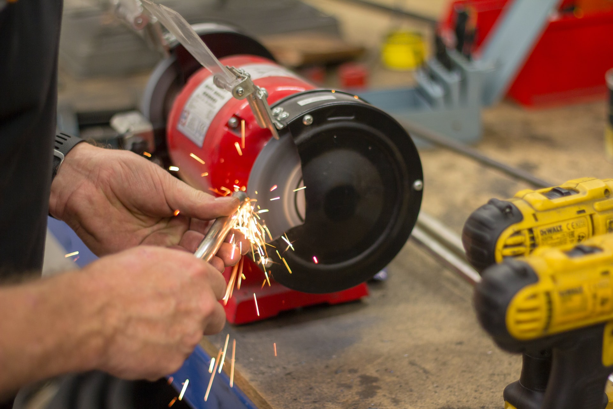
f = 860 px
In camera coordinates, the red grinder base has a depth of 72.9 cm.
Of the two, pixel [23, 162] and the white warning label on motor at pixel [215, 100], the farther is the white warning label on motor at pixel [215, 100].
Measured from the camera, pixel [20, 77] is 52.8 cm away.
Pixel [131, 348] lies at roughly 50.9 cm from the camera.
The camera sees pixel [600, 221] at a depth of 55.3 cm.
